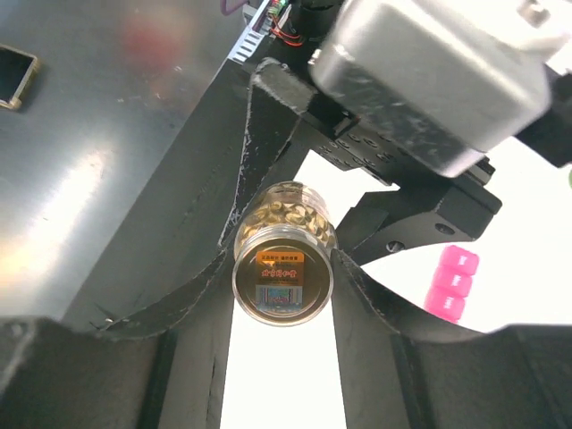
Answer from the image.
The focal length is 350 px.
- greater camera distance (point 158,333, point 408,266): Point 408,266.
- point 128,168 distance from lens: 44.8 cm.
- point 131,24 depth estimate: 48.8 cm.
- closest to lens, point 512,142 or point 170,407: Point 170,407.
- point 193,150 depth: 45.6 cm.
